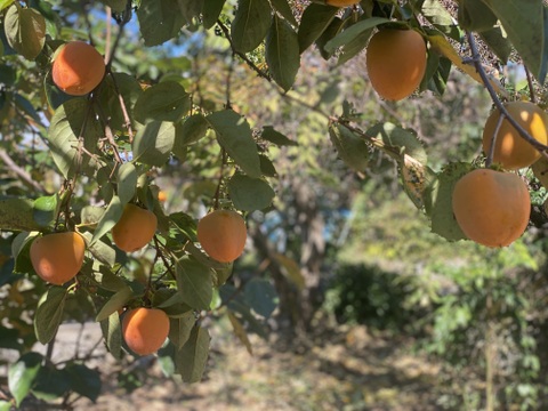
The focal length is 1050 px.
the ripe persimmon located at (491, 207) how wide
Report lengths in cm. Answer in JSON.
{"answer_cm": 7.1}
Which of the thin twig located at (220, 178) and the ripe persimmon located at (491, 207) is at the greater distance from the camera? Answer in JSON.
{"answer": "thin twig"}
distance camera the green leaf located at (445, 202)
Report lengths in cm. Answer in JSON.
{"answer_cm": 98.3}
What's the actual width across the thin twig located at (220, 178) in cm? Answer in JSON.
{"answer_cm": 0.3}
